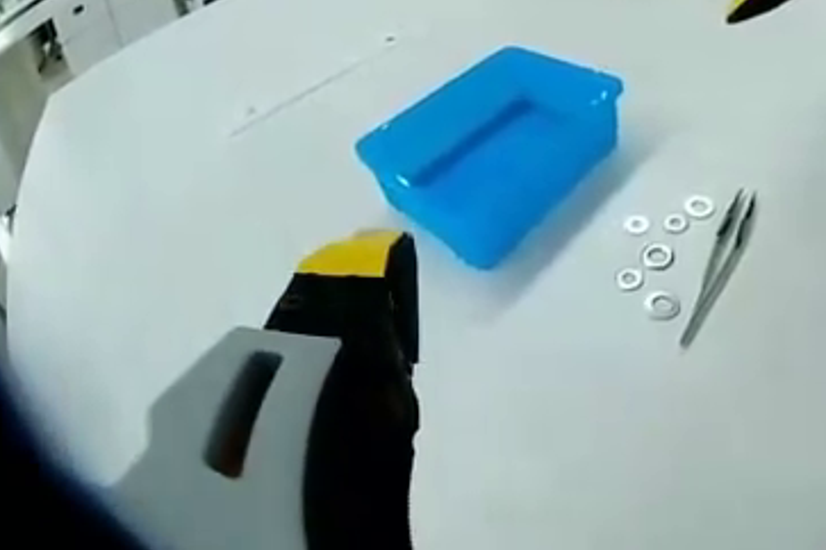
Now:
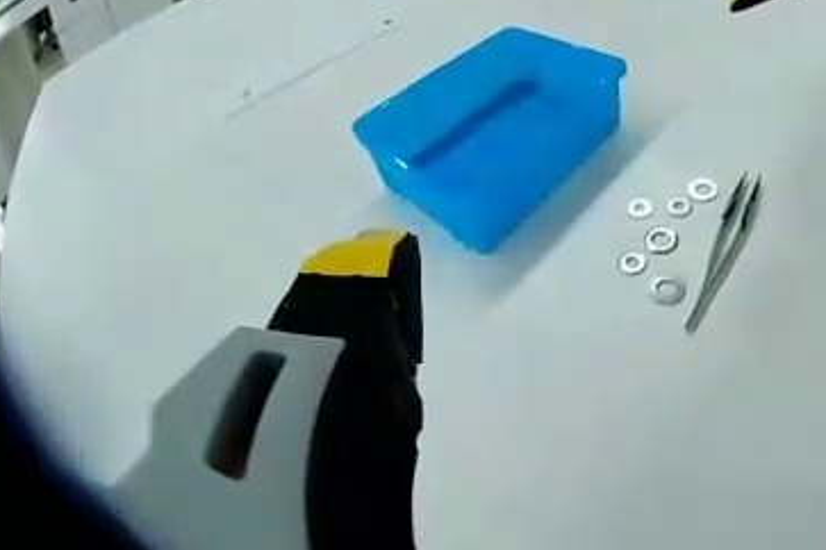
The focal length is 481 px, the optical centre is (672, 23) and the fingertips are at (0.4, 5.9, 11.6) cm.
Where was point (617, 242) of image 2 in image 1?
[614, 258]
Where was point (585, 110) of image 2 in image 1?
[583, 128]
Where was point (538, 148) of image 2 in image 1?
[536, 167]
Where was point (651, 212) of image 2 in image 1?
[648, 229]
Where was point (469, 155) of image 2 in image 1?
[470, 174]
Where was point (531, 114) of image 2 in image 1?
[530, 133]
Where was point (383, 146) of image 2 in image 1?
[385, 165]
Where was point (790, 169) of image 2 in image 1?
[787, 185]
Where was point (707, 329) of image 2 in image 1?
[702, 343]
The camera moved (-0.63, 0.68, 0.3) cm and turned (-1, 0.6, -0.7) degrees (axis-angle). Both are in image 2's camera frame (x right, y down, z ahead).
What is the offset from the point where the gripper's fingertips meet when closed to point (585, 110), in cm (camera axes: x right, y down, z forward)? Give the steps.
Same point in image 1: (583, 128)
Lens distortion: small
Without the rotation = (583, 128) rotated by (1, -0.6, 0.7) degrees = (577, 118)
Shift in x = 577 - 585 = -8 px, too small to triangulate
Depth ≈ 30.7 cm
Right of the camera = (x - centre x) * depth / focal length = (585 - 672) * 30.7 / 481 = -5.6 cm
Down from the camera = (y - centre y) * depth / focal length = (110 - 23) * 30.7 / 481 = 5.6 cm
Offset = (right, down, depth) - fingertips = (-5.6, 5.6, 30.7) - (0.4, 5.9, 11.6) = (-6.0, -0.3, 19.1) cm
Between the fingers? no
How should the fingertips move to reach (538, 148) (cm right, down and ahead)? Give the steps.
Same point in image 1: (536, 167)
Lens distortion: small
Without the rotation = (536, 167) rotated by (1, -0.6, 0.7) degrees = (530, 157)
Shift in y = 157 - 148 = 9 px, too small to triangulate
Depth ≈ 26.8 cm
Right of the camera ≈ -7.9 cm
Down from the camera ≈ 7.3 cm
Offset = (right, down, depth) - fingertips = (-7.9, 7.3, 26.8) - (0.4, 5.9, 11.6) = (-8.3, 1.4, 15.2) cm
Between the fingers? no
